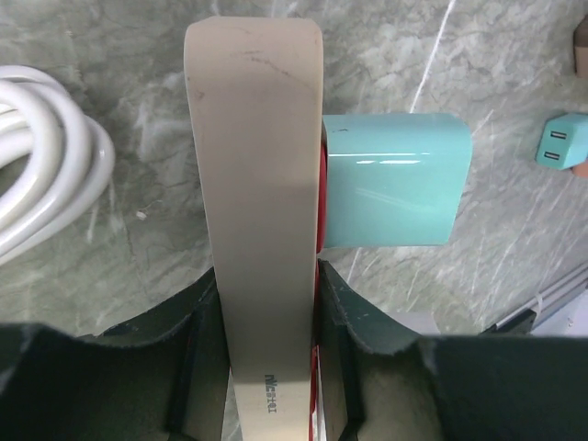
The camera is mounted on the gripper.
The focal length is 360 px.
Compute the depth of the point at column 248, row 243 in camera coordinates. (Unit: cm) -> 9 centimetres
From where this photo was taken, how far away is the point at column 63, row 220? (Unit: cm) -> 12 centimetres
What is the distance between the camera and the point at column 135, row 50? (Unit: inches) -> 5 inches
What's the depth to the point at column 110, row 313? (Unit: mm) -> 163 millimetres
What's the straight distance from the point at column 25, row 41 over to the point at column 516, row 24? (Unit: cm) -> 27 centimetres
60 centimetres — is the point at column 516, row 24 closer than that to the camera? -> Yes
